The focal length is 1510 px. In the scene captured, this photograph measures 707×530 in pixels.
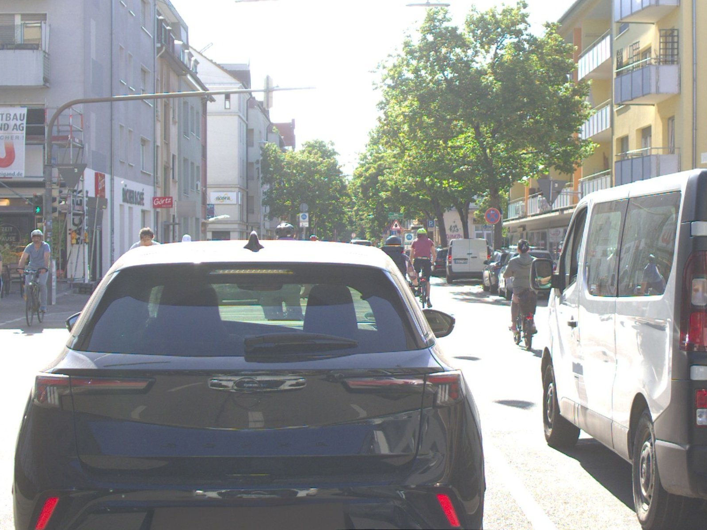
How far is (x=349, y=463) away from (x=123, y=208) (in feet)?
154

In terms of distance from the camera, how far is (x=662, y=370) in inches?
315

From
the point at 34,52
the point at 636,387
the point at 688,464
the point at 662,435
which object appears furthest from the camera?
the point at 34,52

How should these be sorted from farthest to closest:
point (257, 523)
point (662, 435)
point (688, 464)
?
point (662, 435) → point (688, 464) → point (257, 523)

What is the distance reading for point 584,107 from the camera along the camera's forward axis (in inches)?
2238

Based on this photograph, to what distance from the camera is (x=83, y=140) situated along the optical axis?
146 feet

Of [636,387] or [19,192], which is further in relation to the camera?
[19,192]

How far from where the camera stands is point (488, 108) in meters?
53.1

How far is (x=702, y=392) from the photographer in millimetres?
7401

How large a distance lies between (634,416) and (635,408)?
0.21 ft

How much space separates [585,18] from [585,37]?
1161mm

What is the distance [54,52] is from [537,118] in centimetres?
1874

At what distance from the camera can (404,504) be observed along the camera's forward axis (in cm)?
530

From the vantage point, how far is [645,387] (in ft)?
27.8

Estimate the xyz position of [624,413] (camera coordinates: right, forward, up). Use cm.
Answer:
(161, 902, -88)

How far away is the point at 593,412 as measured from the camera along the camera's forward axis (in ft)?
32.7

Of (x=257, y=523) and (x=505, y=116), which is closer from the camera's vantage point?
(x=257, y=523)

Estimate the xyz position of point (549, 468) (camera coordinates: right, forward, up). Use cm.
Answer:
(135, 1046, -140)

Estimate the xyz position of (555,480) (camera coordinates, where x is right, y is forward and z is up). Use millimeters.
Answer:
(1340, 10037, -1419)

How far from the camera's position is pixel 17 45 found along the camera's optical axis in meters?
45.5

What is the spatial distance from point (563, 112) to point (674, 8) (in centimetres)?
677

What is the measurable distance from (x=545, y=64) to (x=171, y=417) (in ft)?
159

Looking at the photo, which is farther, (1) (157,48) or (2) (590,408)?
(1) (157,48)
